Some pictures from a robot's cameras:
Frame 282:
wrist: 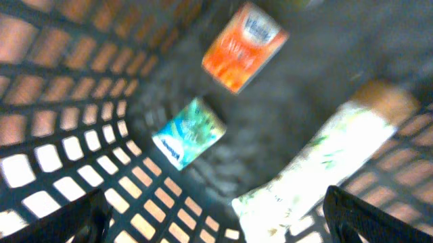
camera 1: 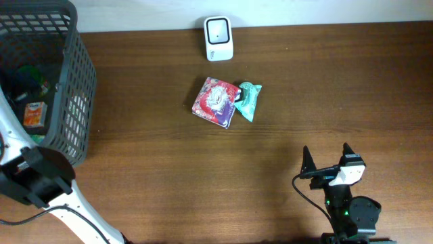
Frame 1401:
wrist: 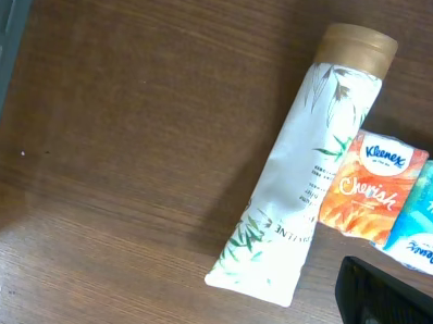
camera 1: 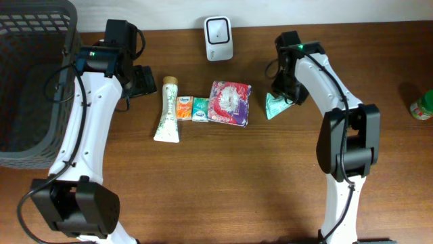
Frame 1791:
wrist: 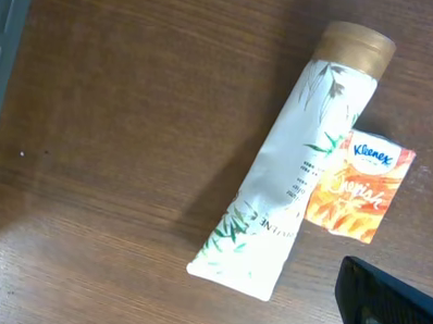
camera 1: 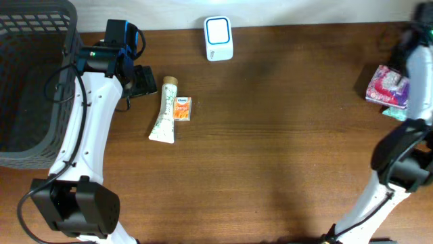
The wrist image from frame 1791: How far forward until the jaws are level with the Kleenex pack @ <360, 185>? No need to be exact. 149 mm
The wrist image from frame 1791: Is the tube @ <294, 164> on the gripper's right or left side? right
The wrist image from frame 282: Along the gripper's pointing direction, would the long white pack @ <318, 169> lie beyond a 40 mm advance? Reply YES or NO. YES
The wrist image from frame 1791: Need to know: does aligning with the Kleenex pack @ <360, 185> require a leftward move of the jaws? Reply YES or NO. NO
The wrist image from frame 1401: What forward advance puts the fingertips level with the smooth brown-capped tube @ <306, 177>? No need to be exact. 143 mm
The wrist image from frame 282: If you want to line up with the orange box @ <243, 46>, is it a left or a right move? right
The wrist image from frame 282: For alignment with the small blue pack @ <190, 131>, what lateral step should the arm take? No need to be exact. left 29 mm
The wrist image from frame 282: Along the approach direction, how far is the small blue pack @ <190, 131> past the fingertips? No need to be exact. 143 mm
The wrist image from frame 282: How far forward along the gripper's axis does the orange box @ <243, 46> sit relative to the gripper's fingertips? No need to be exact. 160 mm
